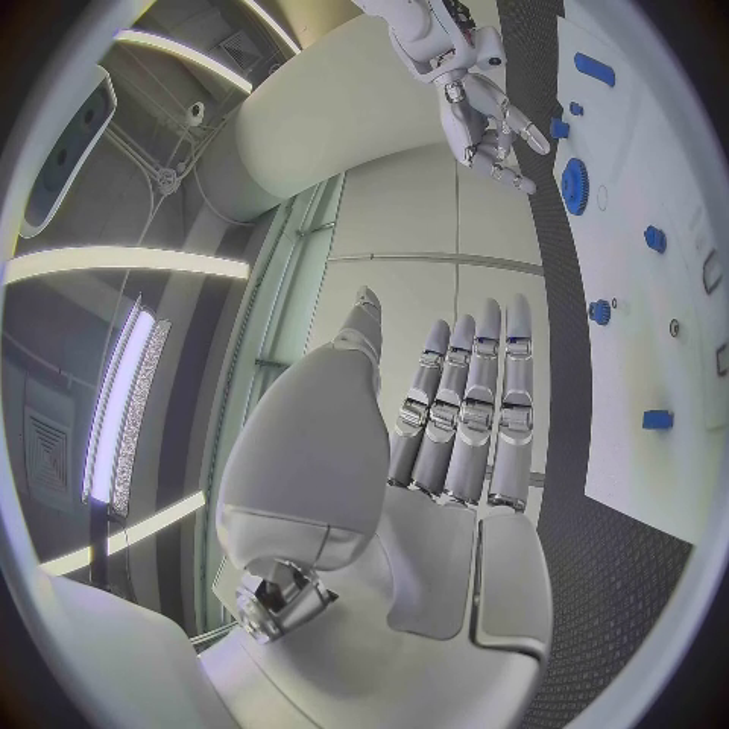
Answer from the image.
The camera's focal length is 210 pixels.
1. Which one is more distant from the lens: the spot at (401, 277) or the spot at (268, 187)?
Looks like the spot at (268, 187).
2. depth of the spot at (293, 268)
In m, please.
About 1.83 m from the camera.
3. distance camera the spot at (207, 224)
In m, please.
I'd estimate 1.60 m.
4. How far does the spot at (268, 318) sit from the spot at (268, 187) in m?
0.97 m or so.
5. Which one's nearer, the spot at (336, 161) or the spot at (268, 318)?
The closer one is the spot at (336, 161).
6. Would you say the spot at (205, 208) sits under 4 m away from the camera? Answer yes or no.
yes
